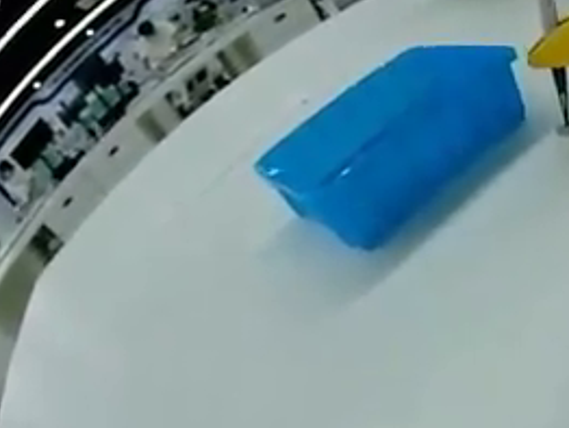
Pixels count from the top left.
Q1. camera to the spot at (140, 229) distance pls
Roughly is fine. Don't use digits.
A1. sixty-three centimetres

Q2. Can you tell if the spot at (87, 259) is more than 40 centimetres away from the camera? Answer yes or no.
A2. yes

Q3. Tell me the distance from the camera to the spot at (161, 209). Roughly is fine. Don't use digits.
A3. sixty-three centimetres

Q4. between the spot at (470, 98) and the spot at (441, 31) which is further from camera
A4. the spot at (441, 31)

